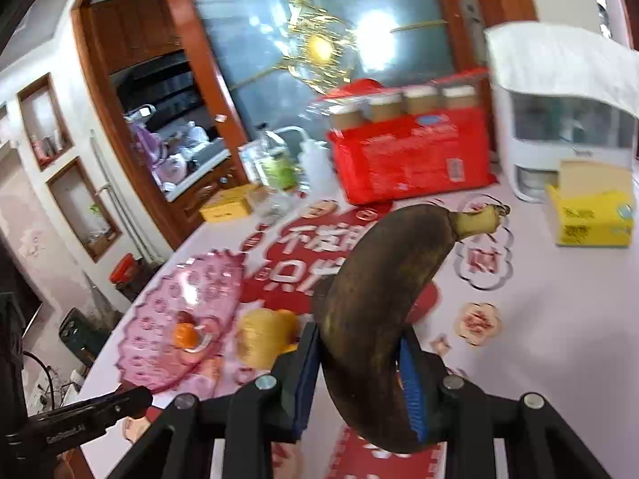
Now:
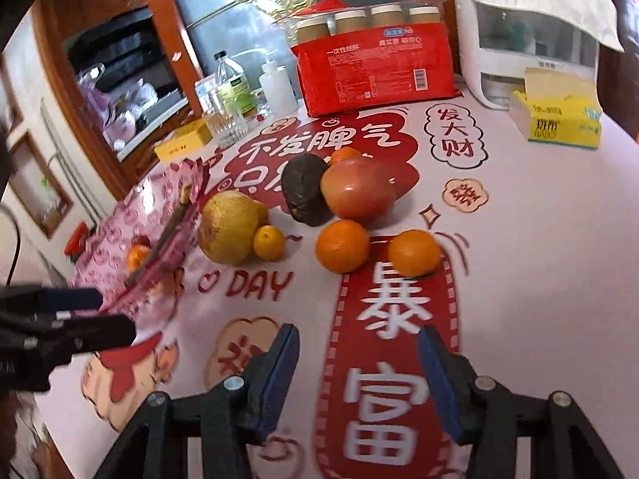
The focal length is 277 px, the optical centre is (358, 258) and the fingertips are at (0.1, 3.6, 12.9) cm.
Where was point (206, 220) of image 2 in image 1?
[241, 336]
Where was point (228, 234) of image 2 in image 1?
[260, 353]
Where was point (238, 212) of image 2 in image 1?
[269, 336]
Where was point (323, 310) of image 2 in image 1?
[334, 427]
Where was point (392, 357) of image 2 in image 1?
[380, 471]
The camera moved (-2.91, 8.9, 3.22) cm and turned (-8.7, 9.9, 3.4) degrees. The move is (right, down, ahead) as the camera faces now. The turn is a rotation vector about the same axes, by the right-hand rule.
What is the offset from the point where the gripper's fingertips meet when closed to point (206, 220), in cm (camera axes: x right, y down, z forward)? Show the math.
Match in image 1: (241, 336)
Lens distortion: too large to triangulate
Estimated depth ≈ 22.7 cm
Right of the camera ≈ -14.1 cm
Down from the camera ≈ -3.5 cm
From the fingertips = (right, down, depth) - fingertips = (-14.1, -3.5, 22.7) - (0.1, 3.6, 12.9) = (-14.2, -7.1, 9.8) cm
If I closed now, would that point be between the fingertips? no
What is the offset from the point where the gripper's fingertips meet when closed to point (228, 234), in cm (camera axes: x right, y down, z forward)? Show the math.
Match in image 1: (260, 353)
Lens distortion: too large to triangulate
Estimated depth ≈ 22.5 cm
Right of the camera ≈ -11.5 cm
Down from the camera ≈ -2.1 cm
From the fingertips = (right, down, depth) - fingertips = (-11.5, -2.1, 22.5) - (0.1, 3.6, 12.9) = (-11.6, -5.7, 9.6) cm
If I closed now, would that point be between the fingertips? no
